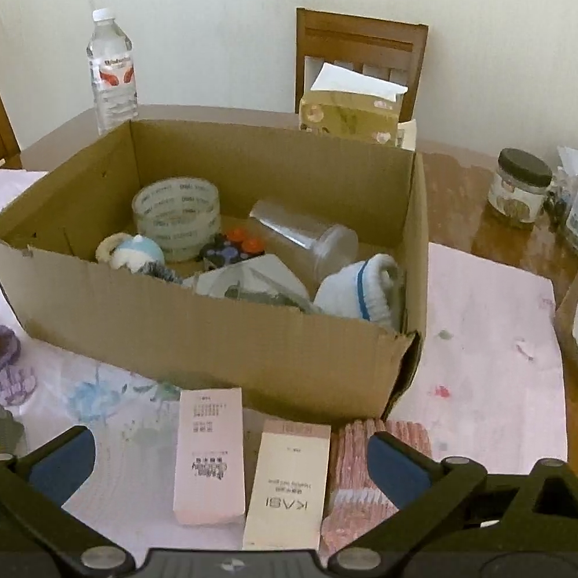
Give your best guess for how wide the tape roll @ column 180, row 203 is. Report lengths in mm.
Around 76 millimeters.
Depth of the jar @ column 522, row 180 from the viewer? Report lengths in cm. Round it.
Around 38 centimeters.
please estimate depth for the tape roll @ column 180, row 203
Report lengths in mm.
Around 428 millimeters.
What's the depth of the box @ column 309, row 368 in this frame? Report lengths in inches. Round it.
Around 9 inches.
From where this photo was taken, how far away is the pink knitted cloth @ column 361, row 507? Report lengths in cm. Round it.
Around 21 centimeters.
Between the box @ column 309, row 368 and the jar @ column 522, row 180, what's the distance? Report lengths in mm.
Around 379 millimeters.
